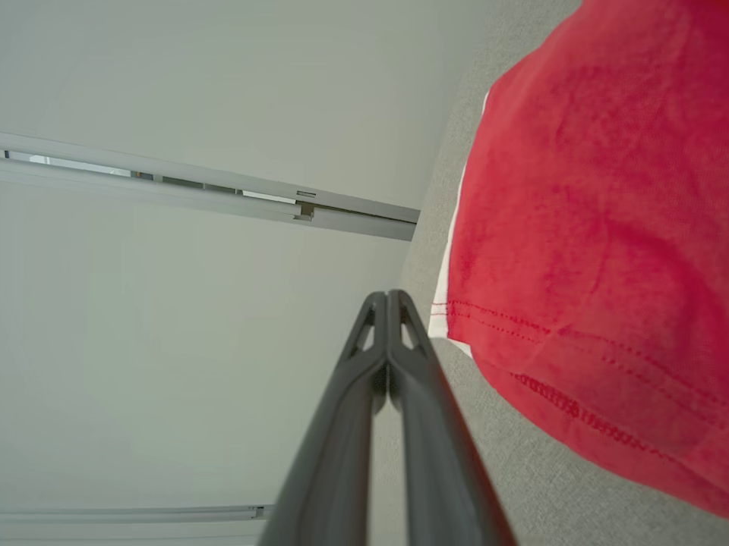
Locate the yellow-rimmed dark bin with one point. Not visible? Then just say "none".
none
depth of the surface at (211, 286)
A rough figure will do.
It's roughly 76 cm from the lens.
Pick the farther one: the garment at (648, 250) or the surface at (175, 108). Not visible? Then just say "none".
The surface at (175, 108) is the farther one.
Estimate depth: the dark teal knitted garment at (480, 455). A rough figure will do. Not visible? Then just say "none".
none
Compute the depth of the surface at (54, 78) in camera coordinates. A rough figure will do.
Looks like 54 cm.
